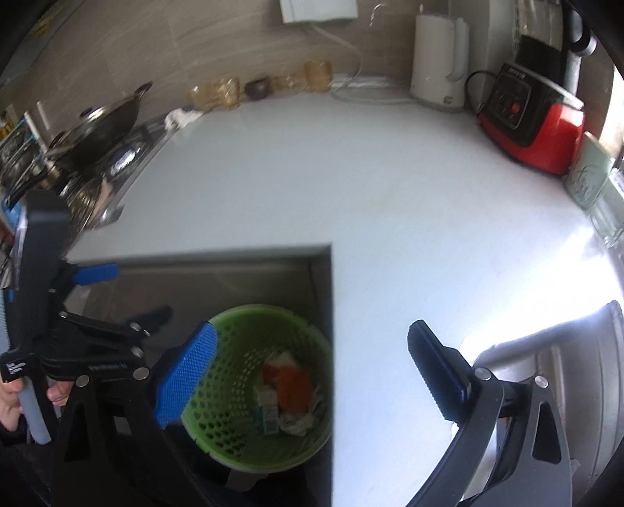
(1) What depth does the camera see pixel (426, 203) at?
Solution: The estimated depth of pixel (426, 203) from the camera is 258 mm.
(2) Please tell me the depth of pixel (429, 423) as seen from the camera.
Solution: Pixel (429, 423) appears at a camera distance of 132 mm.
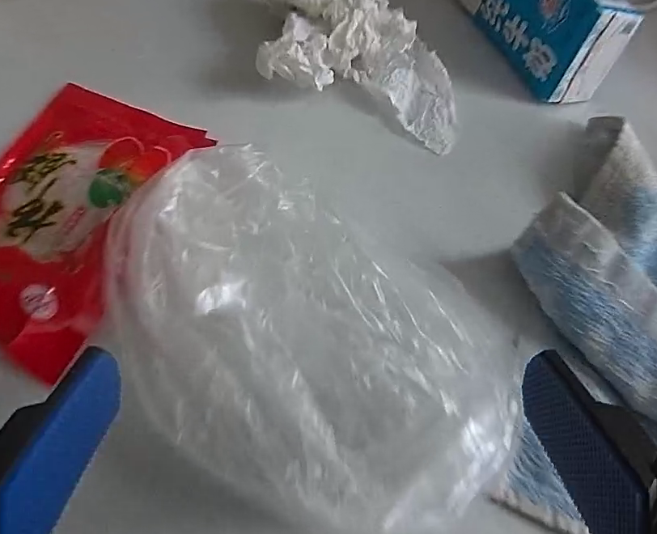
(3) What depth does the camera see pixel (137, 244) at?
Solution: The estimated depth of pixel (137, 244) from the camera is 133 mm.
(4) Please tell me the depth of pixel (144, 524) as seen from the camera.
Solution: Pixel (144, 524) appears at a camera distance of 132 mm.
